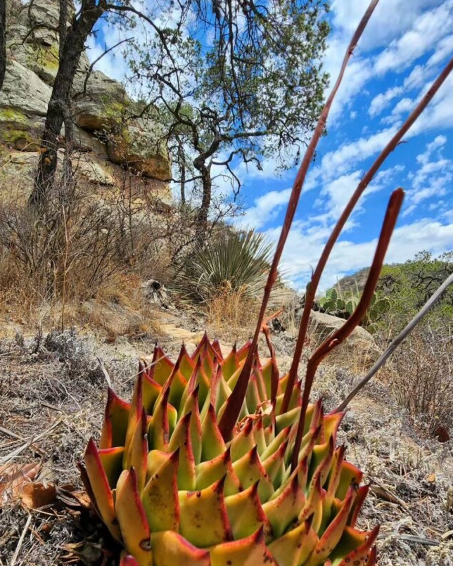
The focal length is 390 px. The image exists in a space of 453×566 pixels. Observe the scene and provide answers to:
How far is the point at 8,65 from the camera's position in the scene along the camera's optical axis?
43.6 feet

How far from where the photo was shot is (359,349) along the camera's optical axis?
193 inches

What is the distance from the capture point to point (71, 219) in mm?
3649

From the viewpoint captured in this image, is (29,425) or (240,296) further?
(240,296)

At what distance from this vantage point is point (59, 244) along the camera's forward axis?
3931 mm

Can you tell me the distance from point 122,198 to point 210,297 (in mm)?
2029

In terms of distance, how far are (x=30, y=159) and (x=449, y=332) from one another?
11143 millimetres

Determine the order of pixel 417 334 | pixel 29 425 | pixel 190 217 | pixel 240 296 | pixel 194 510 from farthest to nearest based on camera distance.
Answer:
pixel 190 217 → pixel 240 296 → pixel 417 334 → pixel 29 425 → pixel 194 510

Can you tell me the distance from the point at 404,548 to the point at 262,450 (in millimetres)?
863

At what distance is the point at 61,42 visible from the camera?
8.18 m

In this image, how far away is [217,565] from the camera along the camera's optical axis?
2.00ft

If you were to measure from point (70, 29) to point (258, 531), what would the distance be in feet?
27.5

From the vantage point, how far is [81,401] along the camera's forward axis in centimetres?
169

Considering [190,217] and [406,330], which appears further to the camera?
[190,217]

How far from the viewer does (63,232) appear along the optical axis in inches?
153

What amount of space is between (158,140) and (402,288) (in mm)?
7206

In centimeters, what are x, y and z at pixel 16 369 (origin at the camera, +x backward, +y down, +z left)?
(-181, 42, 101)

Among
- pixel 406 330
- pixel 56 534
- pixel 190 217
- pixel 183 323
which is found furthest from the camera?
pixel 190 217

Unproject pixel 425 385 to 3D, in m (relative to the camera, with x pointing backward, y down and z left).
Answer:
(-2.85, 0.77, -1.49)

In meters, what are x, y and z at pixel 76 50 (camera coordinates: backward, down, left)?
(-6.70, -3.72, 2.44)

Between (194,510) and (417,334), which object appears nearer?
(194,510)

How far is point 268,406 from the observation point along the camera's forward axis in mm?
910

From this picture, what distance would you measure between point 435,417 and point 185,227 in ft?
18.9
